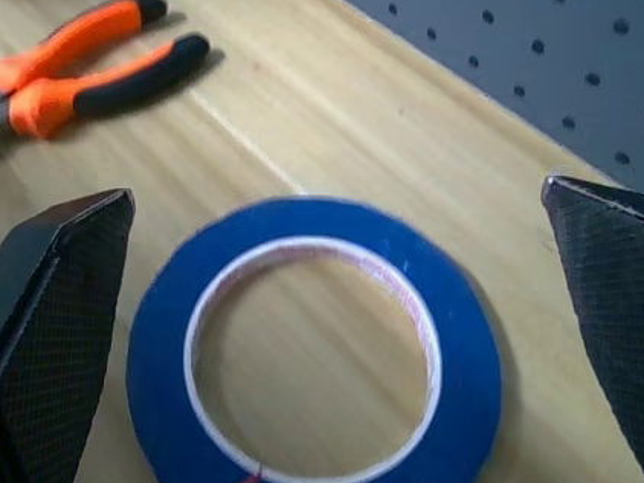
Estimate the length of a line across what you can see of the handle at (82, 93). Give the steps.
Actual size ≈ 9.1 cm
Edge pixels: (11, 121), (208, 45)
Size in the image = √((208 - 11)² + (121 - 45)²) = 211 px
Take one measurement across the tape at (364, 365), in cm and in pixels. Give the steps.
Actual size ≈ 11.8 cm
Edge pixels: (127, 365), (498, 365)
Size in the image = 498 - 127 = 371 px
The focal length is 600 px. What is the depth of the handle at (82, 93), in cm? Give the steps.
Depth = focal length × actual size / size in the image = 600 × 9.1 / 211 = 25.9 cm
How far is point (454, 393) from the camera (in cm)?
18.4
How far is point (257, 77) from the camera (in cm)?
28.6
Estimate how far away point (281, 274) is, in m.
0.222
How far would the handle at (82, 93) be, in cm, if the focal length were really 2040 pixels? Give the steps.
Depth = focal length × actual size / size in the image = 2040 × 9.1 / 211 = 88.0 cm
